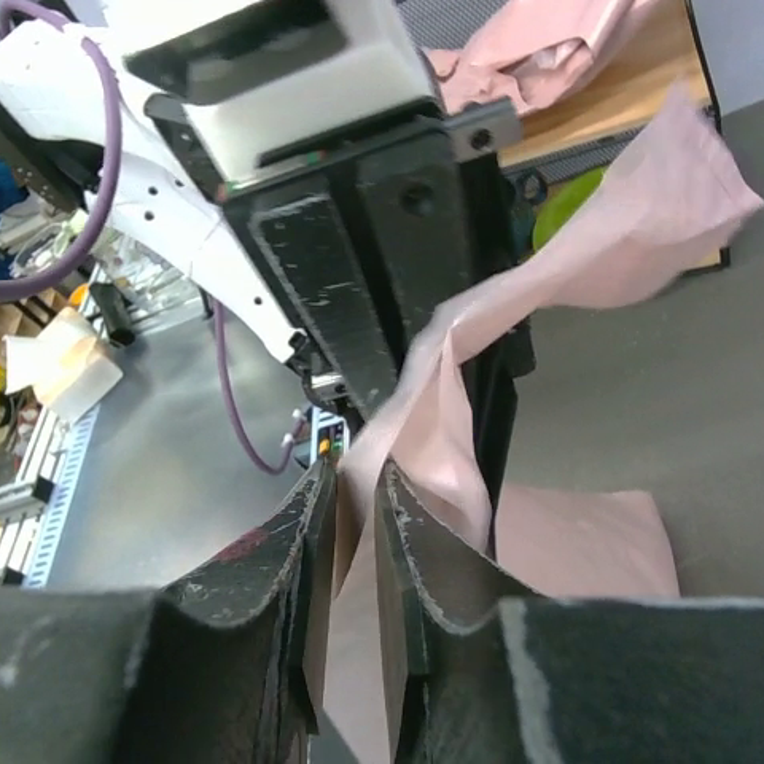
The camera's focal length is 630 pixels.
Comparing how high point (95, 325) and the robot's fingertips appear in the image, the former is higher.
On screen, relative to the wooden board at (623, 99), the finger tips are lower.
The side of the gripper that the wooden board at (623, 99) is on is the right.
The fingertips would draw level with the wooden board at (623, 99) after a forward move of 37.2 centimetres.
